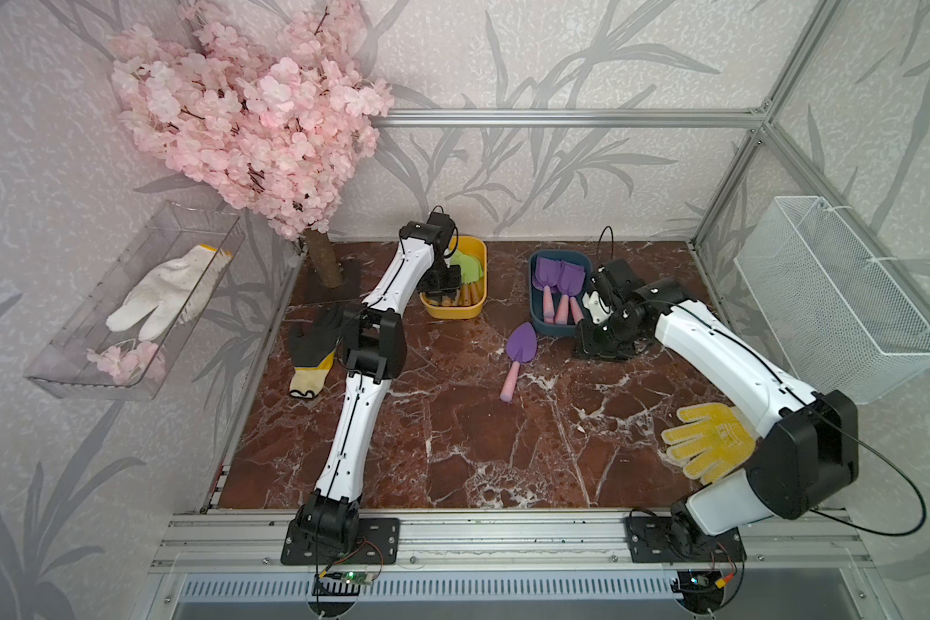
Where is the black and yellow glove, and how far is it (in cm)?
(306, 322), 105.7 cm
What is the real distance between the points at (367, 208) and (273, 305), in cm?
36.7
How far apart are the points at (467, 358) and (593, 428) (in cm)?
31.4
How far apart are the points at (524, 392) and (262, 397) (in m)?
0.579
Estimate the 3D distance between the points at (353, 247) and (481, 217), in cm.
38.3
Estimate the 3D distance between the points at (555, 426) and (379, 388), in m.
0.403
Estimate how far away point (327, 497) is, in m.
0.660
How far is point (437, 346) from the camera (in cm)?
101.4
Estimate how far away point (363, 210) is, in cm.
119.1
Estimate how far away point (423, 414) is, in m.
0.905
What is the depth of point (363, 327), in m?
0.722
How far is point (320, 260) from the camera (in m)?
1.037
